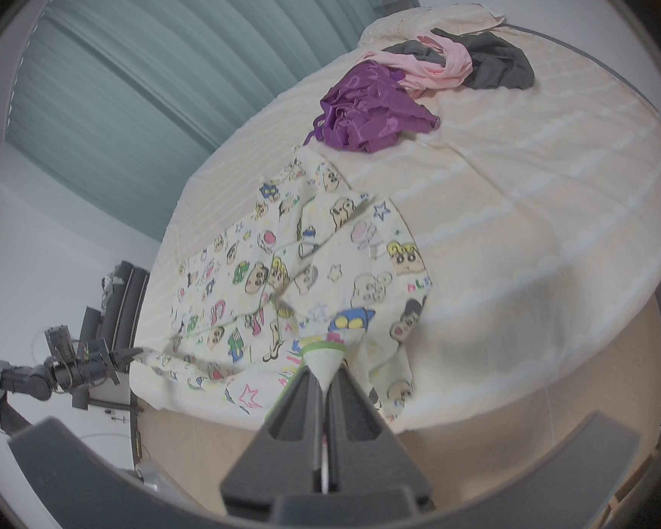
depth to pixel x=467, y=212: 0.191 meters
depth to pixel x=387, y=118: 0.254 meters
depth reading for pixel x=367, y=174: 0.287 meters
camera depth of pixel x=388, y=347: 0.166 meters
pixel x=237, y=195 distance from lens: 0.518 meters
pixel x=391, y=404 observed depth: 0.148 meters
